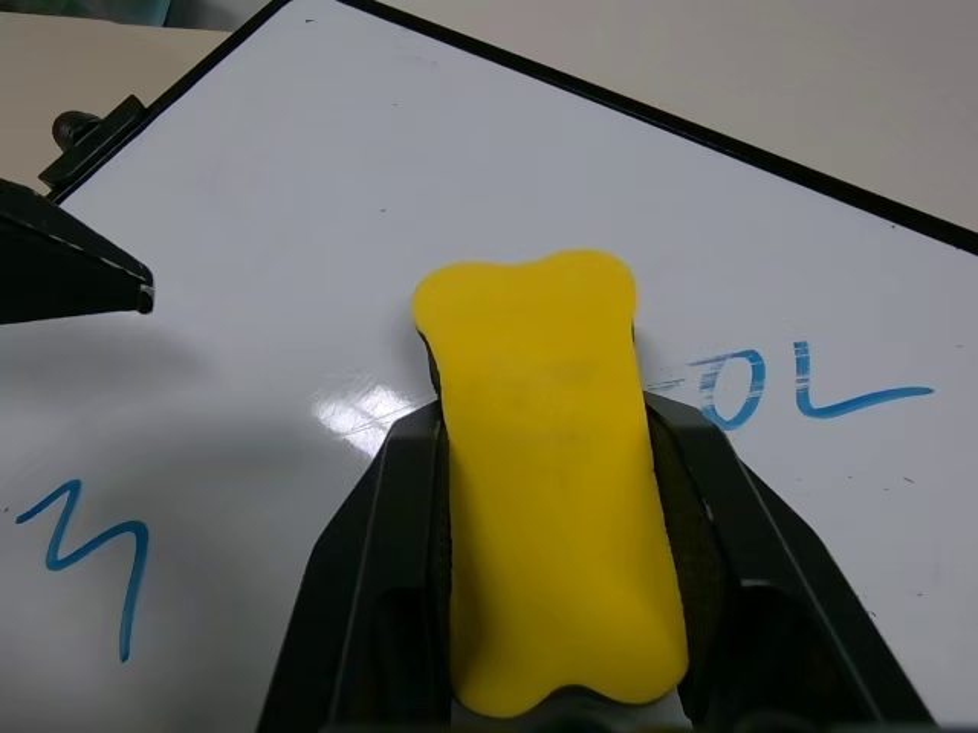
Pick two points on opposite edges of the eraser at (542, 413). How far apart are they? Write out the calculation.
Real span ≈ 6.4 cm
Edge pixels: (526, 264), (572, 684)
Span in pixels = √((572 − 526)² + (684 − 264)²) = 423 px
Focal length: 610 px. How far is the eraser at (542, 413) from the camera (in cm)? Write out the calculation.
Depth = focal length × real span ÷ span in pixels = 610 × 6.4 ÷ 423 = 9.2 cm
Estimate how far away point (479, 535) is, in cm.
8.4
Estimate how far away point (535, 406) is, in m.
0.09
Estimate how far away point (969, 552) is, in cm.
9.7
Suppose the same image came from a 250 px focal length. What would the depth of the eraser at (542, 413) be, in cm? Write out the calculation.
Depth = focal length × real span ÷ span in pixels = 250 × 6.4 ÷ 423 = 3.8 cm
